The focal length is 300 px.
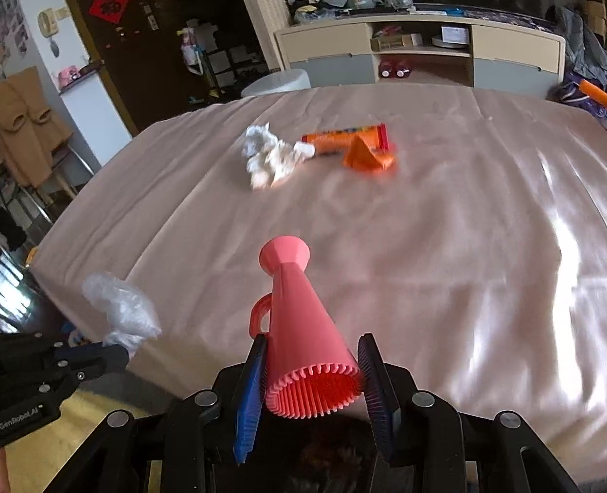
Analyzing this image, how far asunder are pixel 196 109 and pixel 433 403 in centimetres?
253.0

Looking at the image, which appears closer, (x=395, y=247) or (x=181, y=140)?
(x=395, y=247)

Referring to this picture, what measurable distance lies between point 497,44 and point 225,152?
4.479 ft

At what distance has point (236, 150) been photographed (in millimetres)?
407

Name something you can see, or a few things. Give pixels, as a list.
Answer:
- small handle [256, 317]

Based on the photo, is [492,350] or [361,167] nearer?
[492,350]

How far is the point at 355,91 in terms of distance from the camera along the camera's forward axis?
477mm

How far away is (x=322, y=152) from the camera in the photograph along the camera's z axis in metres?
0.33

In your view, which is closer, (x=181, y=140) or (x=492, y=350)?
(x=492, y=350)

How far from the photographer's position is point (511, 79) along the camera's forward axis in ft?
3.29

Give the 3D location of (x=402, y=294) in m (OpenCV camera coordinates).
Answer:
(0.066, 0.031, 0.190)

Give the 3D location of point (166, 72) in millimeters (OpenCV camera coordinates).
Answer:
(-1096, -1421, 1930)

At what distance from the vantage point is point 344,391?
99mm

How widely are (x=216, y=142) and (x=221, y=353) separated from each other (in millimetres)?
363

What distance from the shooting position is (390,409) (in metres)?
0.07

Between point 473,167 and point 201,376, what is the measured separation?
0.33 meters

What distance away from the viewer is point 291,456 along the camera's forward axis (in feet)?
1.26

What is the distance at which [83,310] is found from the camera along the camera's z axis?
1.067ft
